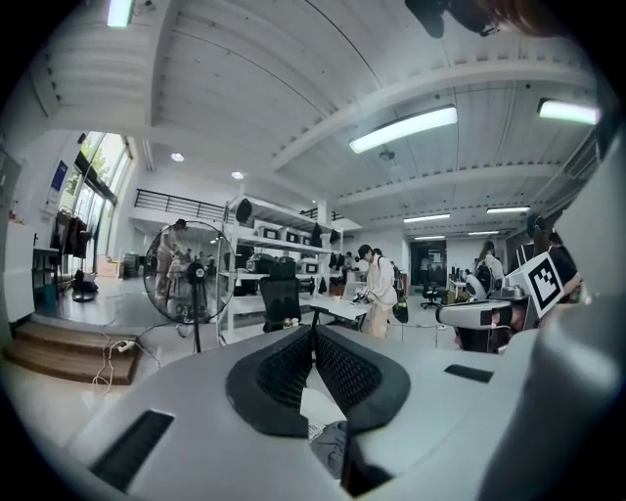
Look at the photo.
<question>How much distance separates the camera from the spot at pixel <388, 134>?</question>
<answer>about 122 centimetres</answer>
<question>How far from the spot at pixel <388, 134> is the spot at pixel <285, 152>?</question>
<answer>about 149 centimetres</answer>
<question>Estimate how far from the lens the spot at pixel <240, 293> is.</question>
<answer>about 220 centimetres</answer>
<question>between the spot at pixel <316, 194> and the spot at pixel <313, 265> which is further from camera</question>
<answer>the spot at pixel <316, 194></answer>
